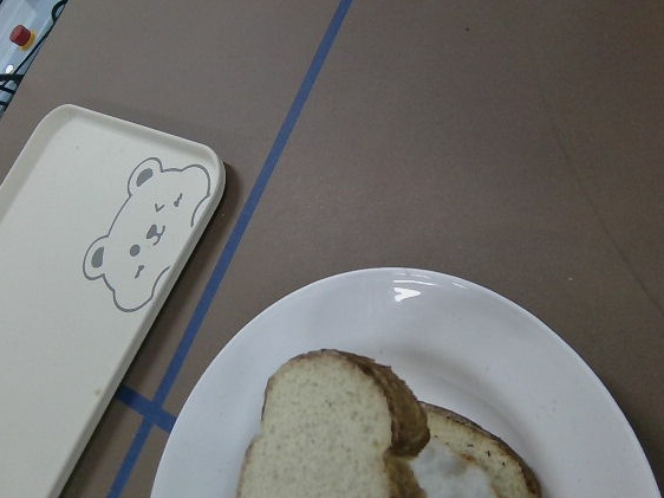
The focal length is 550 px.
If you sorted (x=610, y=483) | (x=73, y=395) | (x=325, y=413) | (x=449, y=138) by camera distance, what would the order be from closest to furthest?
(x=325, y=413) → (x=610, y=483) → (x=449, y=138) → (x=73, y=395)

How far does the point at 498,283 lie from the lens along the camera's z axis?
0.855 feet

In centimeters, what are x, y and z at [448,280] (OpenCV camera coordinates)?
(5.1, 1.4, 23.5)

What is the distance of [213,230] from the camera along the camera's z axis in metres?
0.37

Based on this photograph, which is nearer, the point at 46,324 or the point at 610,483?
the point at 610,483

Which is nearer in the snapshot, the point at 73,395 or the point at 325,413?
the point at 325,413

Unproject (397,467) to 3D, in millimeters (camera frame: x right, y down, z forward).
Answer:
(16, 54, 133)

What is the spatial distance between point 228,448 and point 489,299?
14.9 cm

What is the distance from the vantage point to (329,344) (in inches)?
10.47

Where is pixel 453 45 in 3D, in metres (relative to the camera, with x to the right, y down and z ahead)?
(0.073, -0.122, 0.328)

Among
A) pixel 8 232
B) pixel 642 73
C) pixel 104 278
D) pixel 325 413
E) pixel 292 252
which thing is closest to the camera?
pixel 325 413

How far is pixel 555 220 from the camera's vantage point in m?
0.26

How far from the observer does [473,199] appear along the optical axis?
0.28m

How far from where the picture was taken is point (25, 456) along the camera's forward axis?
1.238 feet

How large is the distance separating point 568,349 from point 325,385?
0.333ft

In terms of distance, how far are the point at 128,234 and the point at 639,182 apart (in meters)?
0.34

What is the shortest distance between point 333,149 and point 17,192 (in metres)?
0.34

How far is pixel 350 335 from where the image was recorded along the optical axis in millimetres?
261

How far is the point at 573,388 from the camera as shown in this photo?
0.20 metres

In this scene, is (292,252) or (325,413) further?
(292,252)

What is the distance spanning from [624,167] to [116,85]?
1.411 feet

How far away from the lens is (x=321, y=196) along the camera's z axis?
33.6cm
